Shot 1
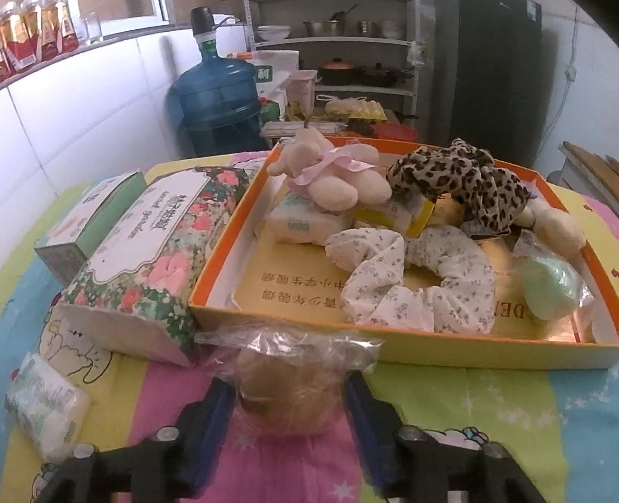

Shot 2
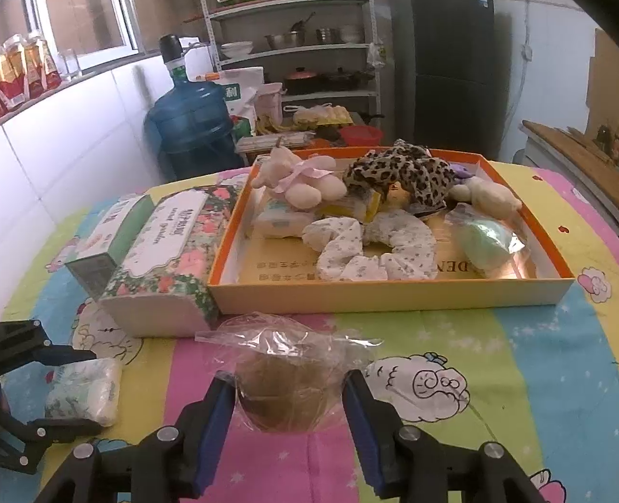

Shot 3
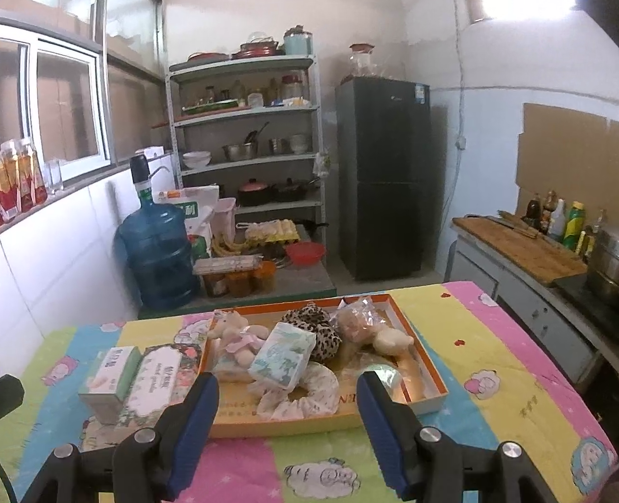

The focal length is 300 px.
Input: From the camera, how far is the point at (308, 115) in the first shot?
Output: 1245 millimetres.
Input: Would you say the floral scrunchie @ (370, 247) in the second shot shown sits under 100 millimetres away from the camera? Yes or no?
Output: No.
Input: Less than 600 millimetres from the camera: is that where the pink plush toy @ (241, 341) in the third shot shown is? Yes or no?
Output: Yes.
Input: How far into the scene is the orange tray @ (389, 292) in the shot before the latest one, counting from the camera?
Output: 189 millimetres.
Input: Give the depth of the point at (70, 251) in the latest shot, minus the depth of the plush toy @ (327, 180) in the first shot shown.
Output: 452 millimetres.
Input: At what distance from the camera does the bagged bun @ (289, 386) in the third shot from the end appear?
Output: 98 millimetres.
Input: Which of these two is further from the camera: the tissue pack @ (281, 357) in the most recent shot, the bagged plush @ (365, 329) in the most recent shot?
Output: The bagged plush.
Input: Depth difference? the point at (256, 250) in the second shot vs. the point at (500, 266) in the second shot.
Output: 64 millimetres.
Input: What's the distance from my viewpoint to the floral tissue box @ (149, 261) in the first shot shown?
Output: 135 millimetres.
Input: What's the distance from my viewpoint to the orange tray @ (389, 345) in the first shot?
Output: 131 millimetres.
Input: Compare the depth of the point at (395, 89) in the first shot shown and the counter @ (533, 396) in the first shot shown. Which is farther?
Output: The point at (395, 89) in the first shot shown.
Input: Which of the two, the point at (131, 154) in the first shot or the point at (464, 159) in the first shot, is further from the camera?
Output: The point at (131, 154) in the first shot.
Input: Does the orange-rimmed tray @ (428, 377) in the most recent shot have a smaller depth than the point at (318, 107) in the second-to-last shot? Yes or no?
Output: Yes.
